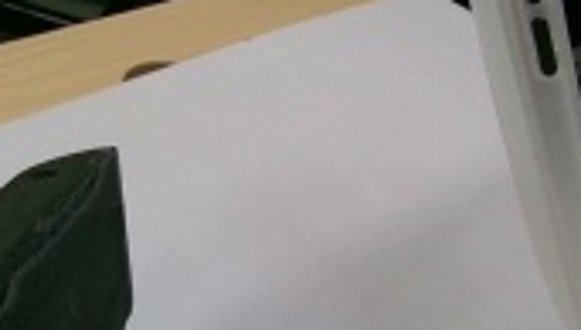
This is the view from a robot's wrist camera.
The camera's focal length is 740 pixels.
<question>distance from camera to point (283, 137)?
[A] 292 mm
[B] 420 mm</question>
<answer>B</answer>
<question>Which is closer: point (144, 73), point (222, 147)?
[A] point (222, 147)
[B] point (144, 73)</question>
<answer>A</answer>
<question>Tell me the distance from the viewpoint to point (120, 301).
[A] 196 mm
[B] 119 mm</question>
<answer>B</answer>
<question>distance from camera to point (327, 195)?
[A] 1178 mm
[B] 676 mm
[C] 387 mm</question>
<answer>C</answer>
<question>At what distance from the camera does point (378, 239) appear?
[A] 206 mm
[B] 368 mm</question>
<answer>B</answer>
<question>Camera-to-point (144, 195) range?
[A] 2732 mm
[B] 719 mm
[C] 369 mm
[D] 1401 mm</question>
<answer>C</answer>
<question>What is the Euclidean distance between point (327, 195) and point (222, 147)?
[A] 64 mm
[B] 135 mm
[C] 30 mm</question>
<answer>A</answer>
